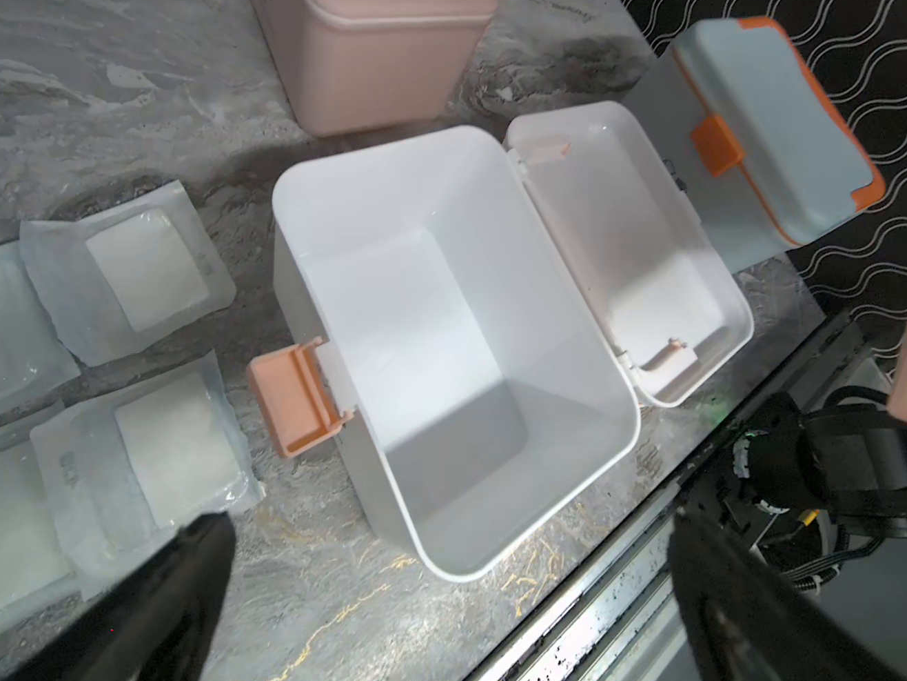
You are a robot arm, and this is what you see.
To point the jaws dead-on at the lid at (772, 130), how much should they move horizontally and vertically in the tool frame? Roughly is fine. Reply in plain English.

Roughly 274 millimetres right and 19 millimetres up.

How far does the hand need to go straight ahead to be even with the lid at (772, 130)? Roughly is fine. Reply in plain English.

The lid at (772, 130) is 352 millimetres ahead.

Distance, please: fingertips to the peach latch at (284, 380). Roughly is fine. Reply in plain English.

It's 145 millimetres.

